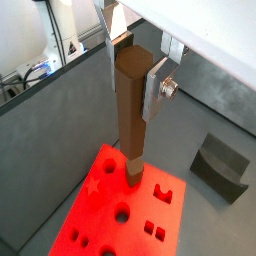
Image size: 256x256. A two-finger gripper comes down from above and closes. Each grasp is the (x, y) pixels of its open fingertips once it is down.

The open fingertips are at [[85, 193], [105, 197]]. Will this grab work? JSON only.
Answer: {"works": true}

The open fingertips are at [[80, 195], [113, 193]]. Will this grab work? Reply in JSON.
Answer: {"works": true}

